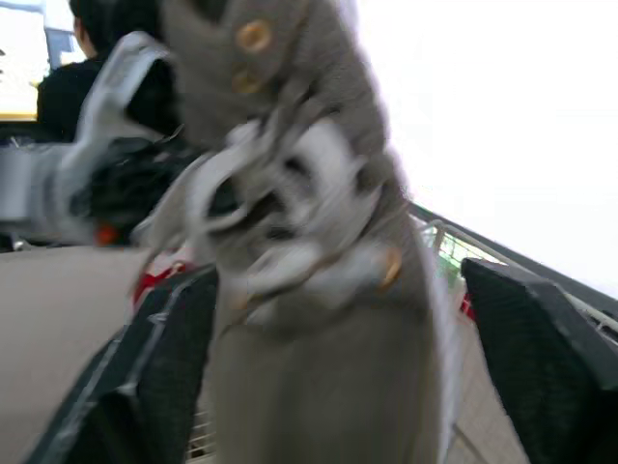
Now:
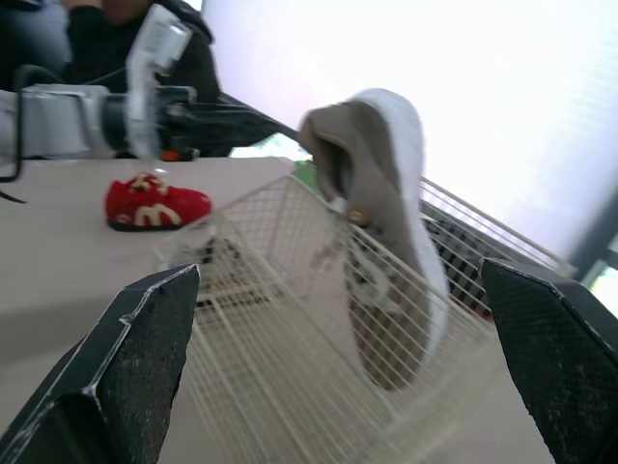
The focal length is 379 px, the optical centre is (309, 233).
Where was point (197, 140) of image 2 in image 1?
moved
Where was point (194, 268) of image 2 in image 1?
on the gripper
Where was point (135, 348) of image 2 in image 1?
on the gripper
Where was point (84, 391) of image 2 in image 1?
on the gripper
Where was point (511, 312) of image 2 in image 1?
on the gripper
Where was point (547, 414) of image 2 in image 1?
on the gripper
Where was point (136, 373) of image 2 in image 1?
on the gripper
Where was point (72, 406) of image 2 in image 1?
on the gripper
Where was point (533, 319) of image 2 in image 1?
on the gripper
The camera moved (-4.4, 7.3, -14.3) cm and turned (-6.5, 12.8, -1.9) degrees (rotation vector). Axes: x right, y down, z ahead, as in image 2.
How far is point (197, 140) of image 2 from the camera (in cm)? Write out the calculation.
Match in image 1: it moved, so can't triangulate
Depth ≈ 32.4 cm
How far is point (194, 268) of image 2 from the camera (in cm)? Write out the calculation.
Match in image 1: it moves with the camera, so can't triangulate
Depth ≈ 10.0 cm
